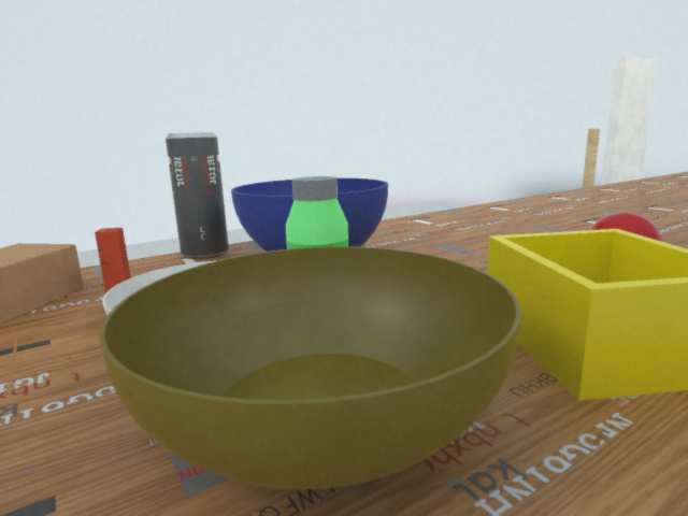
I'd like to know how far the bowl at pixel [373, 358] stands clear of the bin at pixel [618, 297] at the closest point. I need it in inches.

1.5

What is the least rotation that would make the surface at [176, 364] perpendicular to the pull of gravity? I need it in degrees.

51

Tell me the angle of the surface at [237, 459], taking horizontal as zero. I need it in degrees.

71

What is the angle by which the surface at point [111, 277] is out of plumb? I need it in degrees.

0

